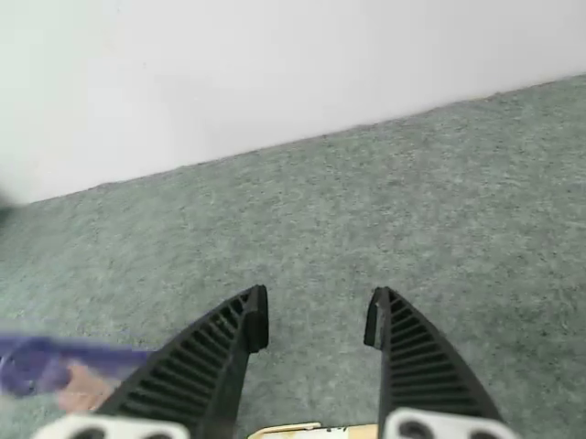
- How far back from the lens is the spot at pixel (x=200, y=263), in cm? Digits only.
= 39.0
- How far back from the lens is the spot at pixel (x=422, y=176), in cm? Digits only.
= 38.0
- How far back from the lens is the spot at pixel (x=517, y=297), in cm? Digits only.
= 28.8
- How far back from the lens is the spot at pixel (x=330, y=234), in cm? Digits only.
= 36.8
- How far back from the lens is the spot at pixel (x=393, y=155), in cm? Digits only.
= 40.8
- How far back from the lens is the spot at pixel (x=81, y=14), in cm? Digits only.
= 36.6
